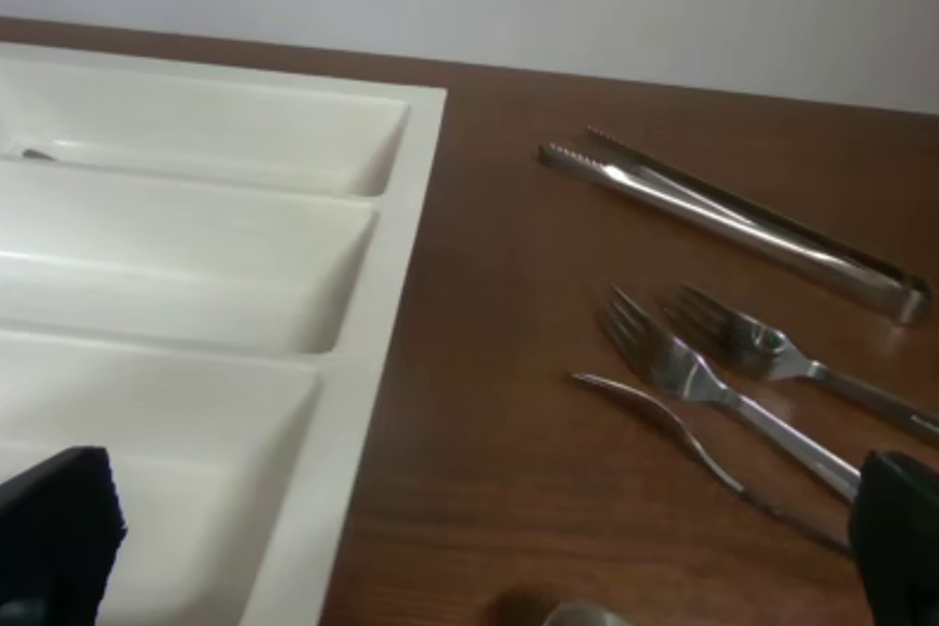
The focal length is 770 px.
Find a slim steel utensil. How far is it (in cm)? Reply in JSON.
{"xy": [629, 171], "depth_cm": 47.1}
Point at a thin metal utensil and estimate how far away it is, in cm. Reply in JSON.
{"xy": [643, 401], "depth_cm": 32.0}
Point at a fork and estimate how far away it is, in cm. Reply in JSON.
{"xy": [750, 342], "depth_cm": 34.4}
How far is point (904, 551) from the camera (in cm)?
8.3
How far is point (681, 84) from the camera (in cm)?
61.6
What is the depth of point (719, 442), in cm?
30.6
